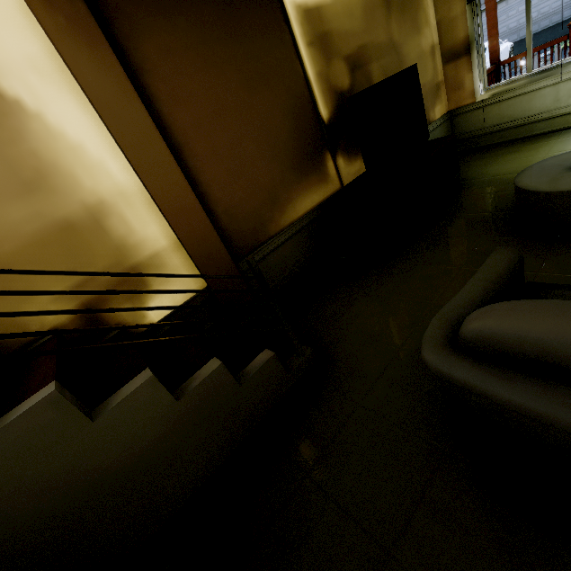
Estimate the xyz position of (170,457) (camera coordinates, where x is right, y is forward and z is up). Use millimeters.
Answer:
(-591, 1473, -881)

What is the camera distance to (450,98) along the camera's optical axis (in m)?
4.60

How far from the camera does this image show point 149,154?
209 cm

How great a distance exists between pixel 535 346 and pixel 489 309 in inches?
5.7

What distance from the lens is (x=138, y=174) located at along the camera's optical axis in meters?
2.07

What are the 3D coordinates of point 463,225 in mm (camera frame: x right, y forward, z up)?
(1833, 2967, 621)

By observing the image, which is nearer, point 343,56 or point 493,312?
point 493,312

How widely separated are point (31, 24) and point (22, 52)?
0.58 ft

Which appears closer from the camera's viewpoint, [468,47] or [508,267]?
[508,267]

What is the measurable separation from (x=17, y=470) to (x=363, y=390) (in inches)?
66.5

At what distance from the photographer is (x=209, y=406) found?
157cm

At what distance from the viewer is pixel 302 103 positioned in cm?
292

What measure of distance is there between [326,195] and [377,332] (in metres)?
1.77

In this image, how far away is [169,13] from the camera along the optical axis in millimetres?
2105

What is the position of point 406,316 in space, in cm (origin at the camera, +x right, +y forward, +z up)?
(93, 221, -24)

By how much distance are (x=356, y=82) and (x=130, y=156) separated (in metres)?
2.75

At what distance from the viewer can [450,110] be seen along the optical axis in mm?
4669

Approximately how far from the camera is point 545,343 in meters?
0.72

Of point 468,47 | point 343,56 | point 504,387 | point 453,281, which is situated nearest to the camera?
point 504,387

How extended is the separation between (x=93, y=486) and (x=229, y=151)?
2432mm

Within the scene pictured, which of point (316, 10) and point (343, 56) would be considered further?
point (343, 56)

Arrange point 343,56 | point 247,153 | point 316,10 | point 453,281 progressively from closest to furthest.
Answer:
point 453,281 → point 247,153 → point 316,10 → point 343,56

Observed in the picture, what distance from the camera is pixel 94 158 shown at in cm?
194
